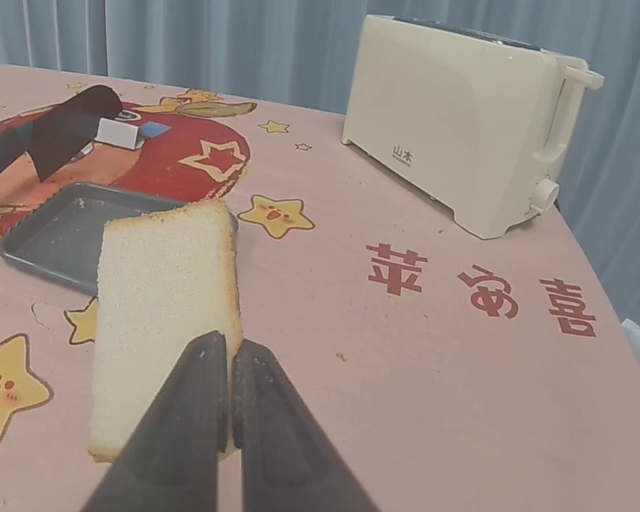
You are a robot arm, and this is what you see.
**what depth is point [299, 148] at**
41.7 cm

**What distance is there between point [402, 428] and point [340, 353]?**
5.3 cm

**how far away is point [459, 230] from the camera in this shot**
33.5 cm

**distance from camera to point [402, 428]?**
18.9 cm

